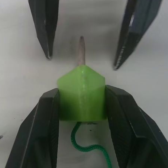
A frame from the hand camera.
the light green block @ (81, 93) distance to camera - 0.080 meters
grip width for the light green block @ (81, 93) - 0.028 meters
